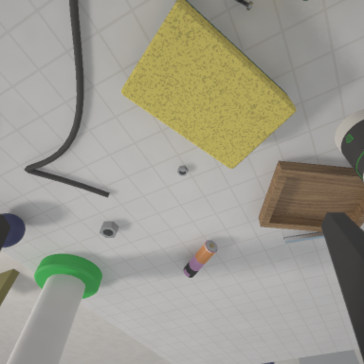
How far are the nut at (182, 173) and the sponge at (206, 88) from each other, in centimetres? approx. 10.6cm
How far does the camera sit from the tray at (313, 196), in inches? approx. 11.6in
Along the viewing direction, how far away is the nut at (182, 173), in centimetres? approx. 28.6cm
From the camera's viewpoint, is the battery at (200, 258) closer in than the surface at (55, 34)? no
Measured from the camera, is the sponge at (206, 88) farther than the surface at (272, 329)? no
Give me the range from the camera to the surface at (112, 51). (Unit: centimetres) approx. 21.8cm
